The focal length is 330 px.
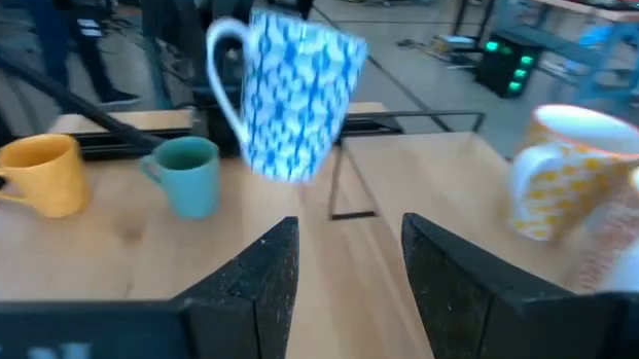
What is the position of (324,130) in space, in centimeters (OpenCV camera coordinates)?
(0.4, -3.5, 24.0)

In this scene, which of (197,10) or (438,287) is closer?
(438,287)

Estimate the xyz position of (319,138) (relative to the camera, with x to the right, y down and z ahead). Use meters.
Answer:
(0.000, -0.030, 0.244)

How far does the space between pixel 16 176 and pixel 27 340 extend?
1.763 feet

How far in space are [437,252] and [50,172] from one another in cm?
52.9

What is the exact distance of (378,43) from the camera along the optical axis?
404.8 centimetres

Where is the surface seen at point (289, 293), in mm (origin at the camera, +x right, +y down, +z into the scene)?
(-8, 31, 91)

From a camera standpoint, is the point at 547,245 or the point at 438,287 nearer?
the point at 438,287

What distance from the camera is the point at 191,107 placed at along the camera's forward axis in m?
0.78

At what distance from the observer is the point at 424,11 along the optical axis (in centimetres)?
493.4

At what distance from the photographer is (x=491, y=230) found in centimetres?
31.7

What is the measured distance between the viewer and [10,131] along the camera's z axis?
55.1 centimetres

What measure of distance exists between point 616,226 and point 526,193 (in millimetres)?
72

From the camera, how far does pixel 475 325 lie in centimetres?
6.7

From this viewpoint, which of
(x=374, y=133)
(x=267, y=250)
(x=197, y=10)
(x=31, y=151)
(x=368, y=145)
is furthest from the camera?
(x=374, y=133)

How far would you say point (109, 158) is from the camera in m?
0.61

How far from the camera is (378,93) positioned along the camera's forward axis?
2914 millimetres

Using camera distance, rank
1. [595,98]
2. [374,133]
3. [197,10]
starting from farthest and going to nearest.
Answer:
[595,98] > [374,133] > [197,10]

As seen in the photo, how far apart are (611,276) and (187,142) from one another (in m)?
0.49

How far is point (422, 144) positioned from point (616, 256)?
241 mm

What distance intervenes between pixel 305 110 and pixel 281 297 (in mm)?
165

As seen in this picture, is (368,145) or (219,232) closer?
(368,145)

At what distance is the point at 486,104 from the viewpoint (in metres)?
2.90
